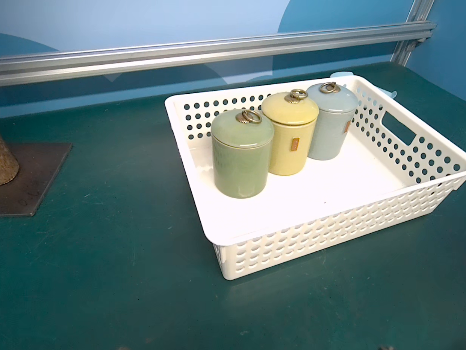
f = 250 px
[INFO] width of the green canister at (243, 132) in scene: 7 cm
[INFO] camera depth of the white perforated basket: 39 cm
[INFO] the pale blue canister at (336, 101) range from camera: 35 cm
